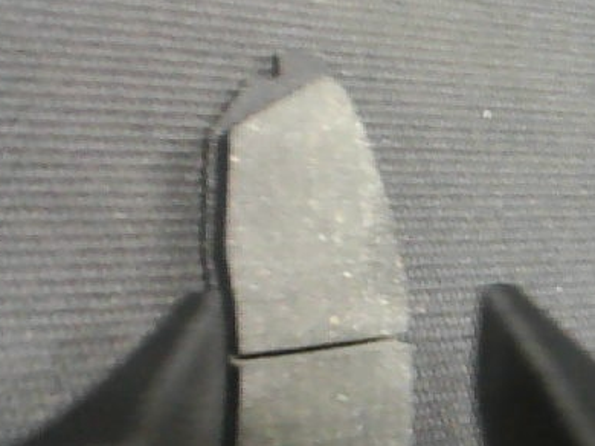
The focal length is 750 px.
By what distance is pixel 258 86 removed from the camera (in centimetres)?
14.6

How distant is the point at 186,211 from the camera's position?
146 mm

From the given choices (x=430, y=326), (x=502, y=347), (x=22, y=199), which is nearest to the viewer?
(x=502, y=347)

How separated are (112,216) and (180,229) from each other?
13mm

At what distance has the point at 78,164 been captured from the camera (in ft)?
0.458

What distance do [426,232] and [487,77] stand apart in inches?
1.61

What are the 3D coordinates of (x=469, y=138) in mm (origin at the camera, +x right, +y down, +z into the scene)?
(39, -19, 169)

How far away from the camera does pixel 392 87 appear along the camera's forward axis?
163 millimetres

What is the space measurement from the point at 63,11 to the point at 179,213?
4.3cm

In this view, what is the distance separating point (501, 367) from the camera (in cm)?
10.1

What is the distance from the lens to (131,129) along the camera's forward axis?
143mm

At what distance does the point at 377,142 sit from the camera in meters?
0.161

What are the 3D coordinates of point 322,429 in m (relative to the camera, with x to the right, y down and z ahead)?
(0.005, 0.037, 0.140)

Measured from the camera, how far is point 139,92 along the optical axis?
0.144 meters

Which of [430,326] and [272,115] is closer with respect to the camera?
[272,115]

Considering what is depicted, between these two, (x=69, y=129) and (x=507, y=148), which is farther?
(x=507, y=148)

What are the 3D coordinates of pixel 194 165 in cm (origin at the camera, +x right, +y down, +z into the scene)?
(-2.0, -1.1, 14.7)

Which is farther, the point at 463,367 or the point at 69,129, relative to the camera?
the point at 463,367

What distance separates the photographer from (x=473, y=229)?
0.552 feet

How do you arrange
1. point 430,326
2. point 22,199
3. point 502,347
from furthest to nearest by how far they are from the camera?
point 430,326 > point 22,199 > point 502,347

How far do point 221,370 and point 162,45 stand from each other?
6.5 cm

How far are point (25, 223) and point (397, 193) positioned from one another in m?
0.074

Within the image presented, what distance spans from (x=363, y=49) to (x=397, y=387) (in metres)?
0.071
